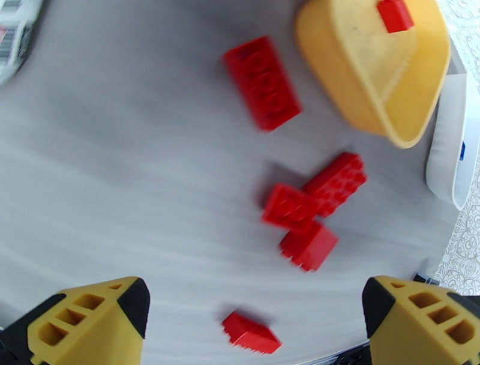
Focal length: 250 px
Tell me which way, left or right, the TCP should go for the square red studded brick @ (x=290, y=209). Right
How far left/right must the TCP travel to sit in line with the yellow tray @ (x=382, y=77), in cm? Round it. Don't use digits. Right by sixteen centimetres
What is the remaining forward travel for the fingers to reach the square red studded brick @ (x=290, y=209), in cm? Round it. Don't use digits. Eleven centimetres
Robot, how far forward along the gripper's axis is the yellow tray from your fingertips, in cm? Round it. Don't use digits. Twenty-one centimetres
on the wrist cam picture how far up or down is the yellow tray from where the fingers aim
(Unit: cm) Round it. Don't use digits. Up by seven centimetres
